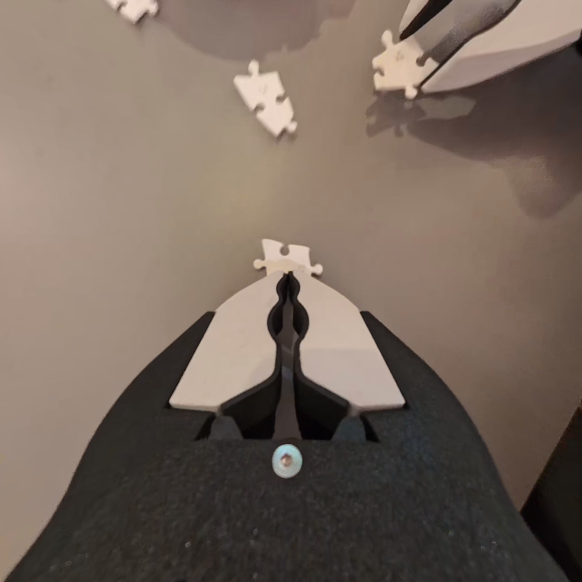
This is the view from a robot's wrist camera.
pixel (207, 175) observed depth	14.5cm
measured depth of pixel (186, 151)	14.5cm
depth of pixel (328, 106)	14.9cm
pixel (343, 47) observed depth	14.9cm
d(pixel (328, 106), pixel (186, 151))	9.0cm
